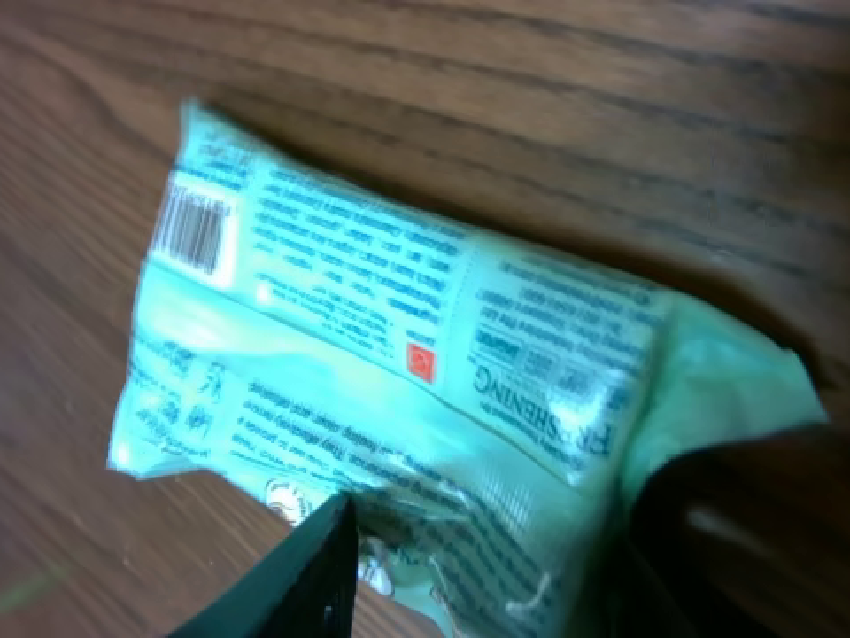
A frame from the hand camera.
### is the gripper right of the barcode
yes

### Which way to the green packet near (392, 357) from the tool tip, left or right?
left

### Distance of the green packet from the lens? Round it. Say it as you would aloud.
three inches

